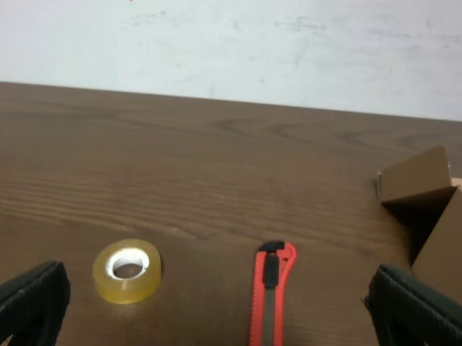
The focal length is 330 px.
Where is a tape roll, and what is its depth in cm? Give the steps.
Location: (130, 250)
Endpoints: (93, 271), (160, 271)
Size in the image = 160 − 93 = 67 px
Real size ≈ 5.5 cm
Distance = focal length × real size / size in the image = 330 × 5.5 / 67 = 27.1 cm
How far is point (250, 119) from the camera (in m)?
0.56
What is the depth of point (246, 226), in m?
0.34
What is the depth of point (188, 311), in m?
0.26
